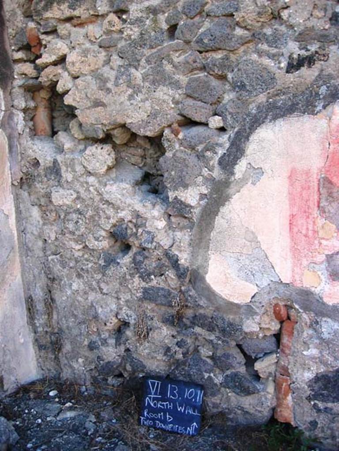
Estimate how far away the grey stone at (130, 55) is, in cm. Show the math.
Opposite edges: (119, 48), (139, 64)
Actual span ≈ 12.3 cm
Span in pixels = sqrt((139 - 119)^2 + (64 - 48)^2) = 26 px
Focal length ≈ 510 px
Depth = focal length * actual span / span in pixels = 510 * 12.3 / 26 = 241.3 cm
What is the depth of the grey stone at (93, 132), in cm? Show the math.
Opposite edges: (81, 130), (105, 133)
Actual span ≈ 12.0 cm
Span in pixels = sqrt((105 - 81)^2 + (133 - 130)^2) = 24 px
Depth = focal length * actual span / span in pixels = 510 * 12.0 / 24 = 255.0 cm
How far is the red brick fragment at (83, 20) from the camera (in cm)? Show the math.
Opposite edges: (71, 23), (97, 19)
Actual span ≈ 13.2 cm
Span in pixels = sqrt((97 - 71)^2 + (23 - 19)^2) = 26 px
Depth = focal length * actual span / span in pixels = 510 * 13.2 / 26 = 258.9 cm
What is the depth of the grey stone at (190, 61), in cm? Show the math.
Opposite edges: (176, 69), (200, 57)
Actual span ≈ 12.1 cm
Span in pixels = sqrt((200 - 176)^2 + (69 - 57)^2) = 27 px
Depth = focal length * actual span / span in pixels = 510 * 12.1 / 27 = 228.6 cm
